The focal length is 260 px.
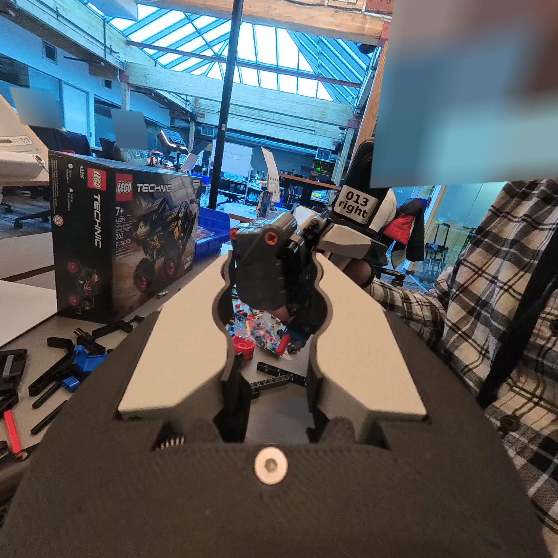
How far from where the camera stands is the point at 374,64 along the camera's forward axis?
4.106 m

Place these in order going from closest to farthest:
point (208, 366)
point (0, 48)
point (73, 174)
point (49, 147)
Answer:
1. point (208, 366)
2. point (73, 174)
3. point (49, 147)
4. point (0, 48)

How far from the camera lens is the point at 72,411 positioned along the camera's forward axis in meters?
0.060

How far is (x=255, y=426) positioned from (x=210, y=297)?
193 mm

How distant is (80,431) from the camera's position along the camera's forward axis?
5.7 centimetres

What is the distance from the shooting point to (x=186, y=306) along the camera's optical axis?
9.4 centimetres

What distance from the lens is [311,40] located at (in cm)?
462.3

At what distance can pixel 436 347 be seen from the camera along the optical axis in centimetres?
36.1

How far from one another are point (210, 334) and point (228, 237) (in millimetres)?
695

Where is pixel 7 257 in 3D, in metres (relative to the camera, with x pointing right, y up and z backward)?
(-0.462, 0.035, -0.436)

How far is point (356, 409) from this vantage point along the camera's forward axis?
0.063 meters

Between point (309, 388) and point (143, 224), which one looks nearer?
point (309, 388)

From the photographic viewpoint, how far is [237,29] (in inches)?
54.90

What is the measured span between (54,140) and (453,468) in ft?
13.813

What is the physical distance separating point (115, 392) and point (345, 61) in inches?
241.04

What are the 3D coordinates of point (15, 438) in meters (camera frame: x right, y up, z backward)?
(-0.188, -0.114, -0.182)

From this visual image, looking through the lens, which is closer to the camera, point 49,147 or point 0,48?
point 49,147

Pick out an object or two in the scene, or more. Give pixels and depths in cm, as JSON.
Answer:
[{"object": "table", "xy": [26, 335], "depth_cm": 28.1}, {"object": "half-built model", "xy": [265, 267], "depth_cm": 13.2}, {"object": "box", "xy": [122, 233], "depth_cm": 30.8}]
